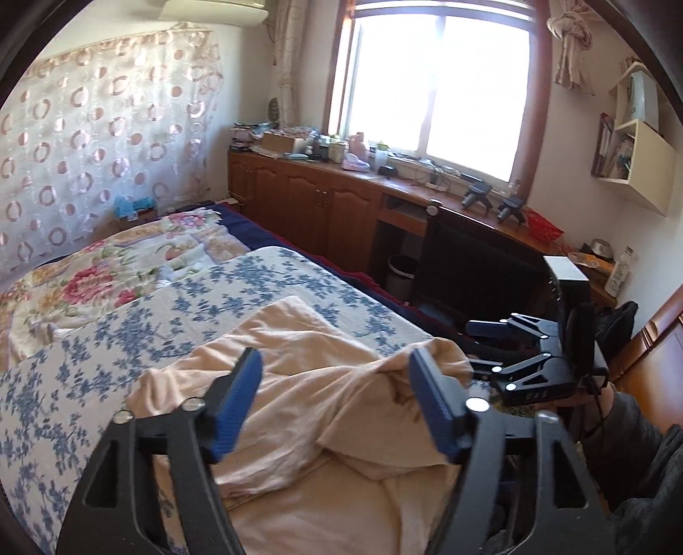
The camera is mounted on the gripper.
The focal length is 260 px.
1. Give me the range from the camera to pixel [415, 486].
18 centimetres
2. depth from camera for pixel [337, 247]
160 centimetres
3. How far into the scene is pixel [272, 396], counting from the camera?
24 centimetres
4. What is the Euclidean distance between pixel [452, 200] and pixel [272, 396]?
132 centimetres
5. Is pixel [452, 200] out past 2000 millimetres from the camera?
no
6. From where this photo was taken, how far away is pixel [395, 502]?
17 centimetres
